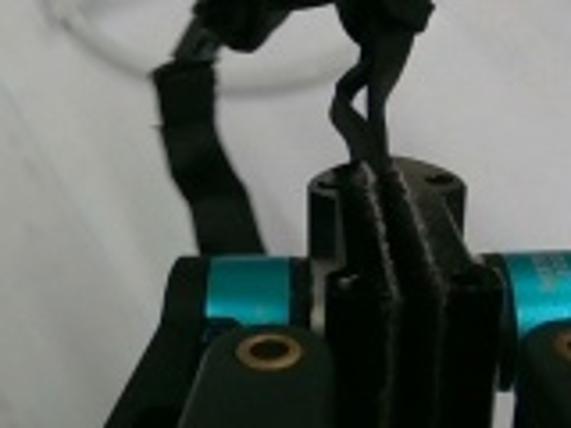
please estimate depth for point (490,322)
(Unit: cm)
The camera is 7.9 cm from point (490,322).
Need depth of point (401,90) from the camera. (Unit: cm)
It's about 23.4 cm away.
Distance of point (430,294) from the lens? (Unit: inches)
I'd say 3.1 in.
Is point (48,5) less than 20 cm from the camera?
no
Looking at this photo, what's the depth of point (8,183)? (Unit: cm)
Point (8,183) sits about 21.8 cm away.
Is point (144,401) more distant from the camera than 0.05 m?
yes
